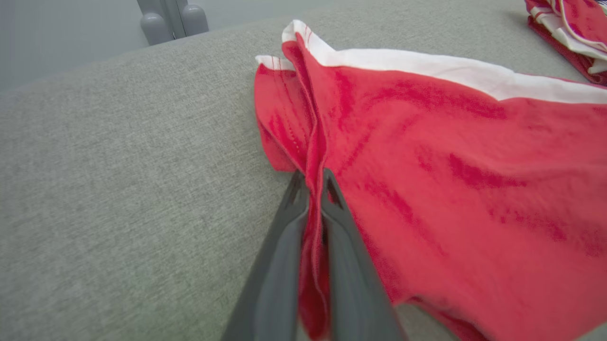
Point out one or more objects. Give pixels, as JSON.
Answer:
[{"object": "garment", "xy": [450, 166]}]

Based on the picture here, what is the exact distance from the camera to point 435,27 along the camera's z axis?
0.812 feet

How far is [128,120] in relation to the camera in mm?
134

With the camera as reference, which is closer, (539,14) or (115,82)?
(115,82)

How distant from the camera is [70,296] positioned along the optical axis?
0.09 metres

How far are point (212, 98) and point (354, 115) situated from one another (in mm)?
94

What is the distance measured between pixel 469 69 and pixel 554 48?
202 mm

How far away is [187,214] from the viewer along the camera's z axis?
0.11 m

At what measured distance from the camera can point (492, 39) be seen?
25.3cm

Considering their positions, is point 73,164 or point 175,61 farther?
point 175,61

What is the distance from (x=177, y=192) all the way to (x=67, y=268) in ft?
0.17

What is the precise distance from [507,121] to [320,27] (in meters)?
0.18

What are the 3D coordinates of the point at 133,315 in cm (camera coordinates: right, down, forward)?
(-6.7, 6.0, 8.8)

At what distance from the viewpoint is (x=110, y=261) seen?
96mm

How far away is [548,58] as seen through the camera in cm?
25.4

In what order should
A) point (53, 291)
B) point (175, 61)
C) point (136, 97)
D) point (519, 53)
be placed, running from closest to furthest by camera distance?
point (53, 291)
point (136, 97)
point (175, 61)
point (519, 53)

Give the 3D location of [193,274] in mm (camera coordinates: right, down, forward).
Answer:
(-47, 48, 98)

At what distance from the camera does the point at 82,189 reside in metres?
0.11
